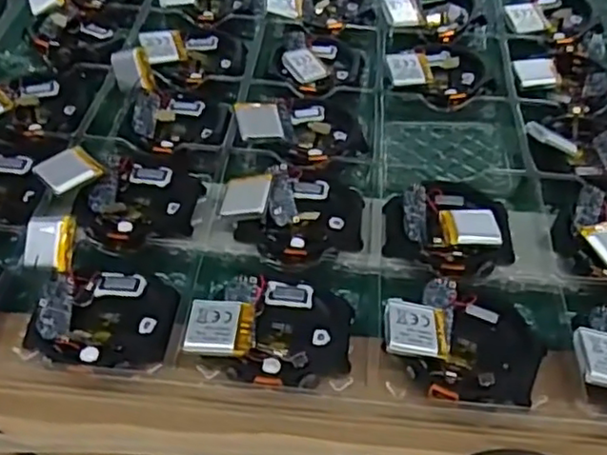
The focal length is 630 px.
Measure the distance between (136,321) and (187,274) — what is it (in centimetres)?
3.0

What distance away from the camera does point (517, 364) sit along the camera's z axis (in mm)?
231

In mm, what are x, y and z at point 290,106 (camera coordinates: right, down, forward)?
(-7, -63, 326)

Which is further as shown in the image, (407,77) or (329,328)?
(407,77)

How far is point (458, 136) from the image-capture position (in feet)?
1.080

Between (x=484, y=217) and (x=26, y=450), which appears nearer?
(x=26, y=450)

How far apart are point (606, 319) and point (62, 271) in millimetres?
206

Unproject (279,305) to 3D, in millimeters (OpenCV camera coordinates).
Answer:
(-9, 30, 246)

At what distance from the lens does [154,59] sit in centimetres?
34.3

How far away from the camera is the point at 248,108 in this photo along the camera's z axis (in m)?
0.309

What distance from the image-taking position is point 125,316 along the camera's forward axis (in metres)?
0.244

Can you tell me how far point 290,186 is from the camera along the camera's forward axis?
28.3 centimetres

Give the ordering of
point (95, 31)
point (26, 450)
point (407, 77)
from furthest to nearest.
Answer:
1. point (95, 31)
2. point (407, 77)
3. point (26, 450)

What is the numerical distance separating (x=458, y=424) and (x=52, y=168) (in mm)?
195

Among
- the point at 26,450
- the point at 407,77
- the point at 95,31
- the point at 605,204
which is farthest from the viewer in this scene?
the point at 95,31

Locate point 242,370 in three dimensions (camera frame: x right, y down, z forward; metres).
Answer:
(-0.021, 0.050, 0.221)

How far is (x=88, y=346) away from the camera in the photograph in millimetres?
228

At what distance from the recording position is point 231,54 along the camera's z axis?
14.09 inches

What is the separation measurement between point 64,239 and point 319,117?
5.74 inches

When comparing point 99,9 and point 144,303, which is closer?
point 144,303

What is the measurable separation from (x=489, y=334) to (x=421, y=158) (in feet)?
0.355

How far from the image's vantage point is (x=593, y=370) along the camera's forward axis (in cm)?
21.4
